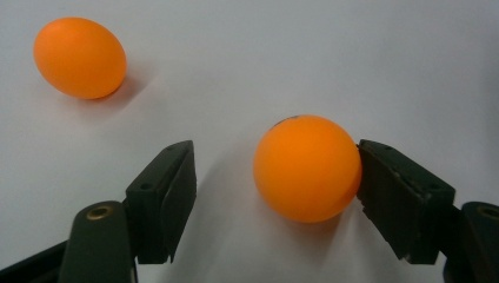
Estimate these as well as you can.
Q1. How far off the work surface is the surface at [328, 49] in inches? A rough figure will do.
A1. Relative to the work surface, the height of the surface at [328, 49] is 0in.

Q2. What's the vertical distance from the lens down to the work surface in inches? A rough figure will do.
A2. The camera is 4in above the work surface.

